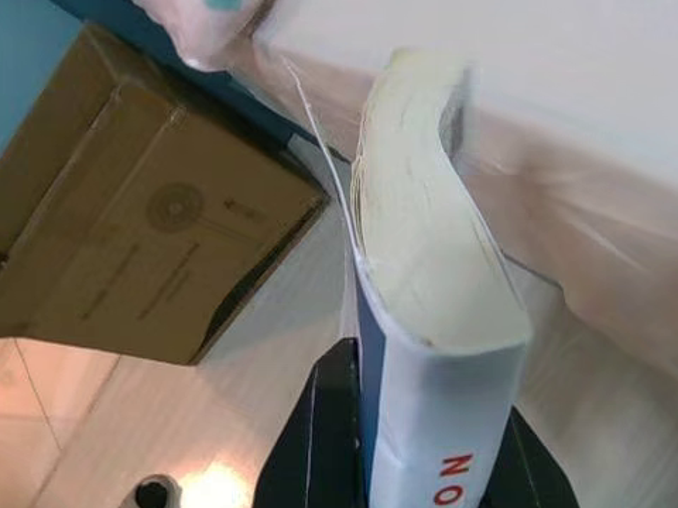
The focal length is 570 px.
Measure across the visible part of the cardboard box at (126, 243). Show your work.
Actual span ≈ 42.5 cm
Endpoints: (0, 160), (235, 314)
Apparent span = √((235 − 0)² + (314 − 160)²) = 281 px
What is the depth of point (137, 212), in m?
0.767
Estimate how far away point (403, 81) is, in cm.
8.7
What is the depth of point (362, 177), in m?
0.071
